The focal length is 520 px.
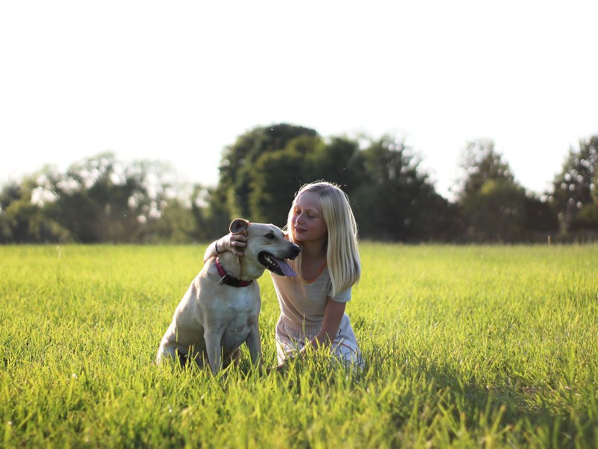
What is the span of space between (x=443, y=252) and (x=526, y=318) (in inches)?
382

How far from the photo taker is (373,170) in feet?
121

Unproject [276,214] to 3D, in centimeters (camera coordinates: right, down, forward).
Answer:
(-165, -75, 3784)

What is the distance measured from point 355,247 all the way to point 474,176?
37695 mm

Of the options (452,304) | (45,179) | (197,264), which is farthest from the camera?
(45,179)

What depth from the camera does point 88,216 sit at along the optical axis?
3753 centimetres

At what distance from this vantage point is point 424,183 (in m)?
35.6

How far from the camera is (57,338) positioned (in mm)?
5148

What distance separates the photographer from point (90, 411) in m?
3.11

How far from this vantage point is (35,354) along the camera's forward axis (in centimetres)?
462

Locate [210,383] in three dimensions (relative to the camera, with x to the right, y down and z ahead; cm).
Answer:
(-59, 107, 350)

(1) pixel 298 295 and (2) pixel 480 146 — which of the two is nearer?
(1) pixel 298 295

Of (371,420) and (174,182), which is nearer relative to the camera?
(371,420)

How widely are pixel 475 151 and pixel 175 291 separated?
36.3 meters

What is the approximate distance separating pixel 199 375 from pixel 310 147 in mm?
36510

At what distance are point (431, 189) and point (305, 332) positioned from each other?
3242cm

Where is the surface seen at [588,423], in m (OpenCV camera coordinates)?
(1.57, 1.07, 2.82)

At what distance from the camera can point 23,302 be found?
7.22 meters

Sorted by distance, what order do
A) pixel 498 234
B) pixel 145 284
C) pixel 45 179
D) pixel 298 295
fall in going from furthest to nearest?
pixel 45 179
pixel 498 234
pixel 145 284
pixel 298 295

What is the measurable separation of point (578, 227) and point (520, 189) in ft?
18.4

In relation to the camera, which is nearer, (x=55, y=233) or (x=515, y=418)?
(x=515, y=418)

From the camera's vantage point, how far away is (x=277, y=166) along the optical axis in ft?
124

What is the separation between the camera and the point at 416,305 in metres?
7.07
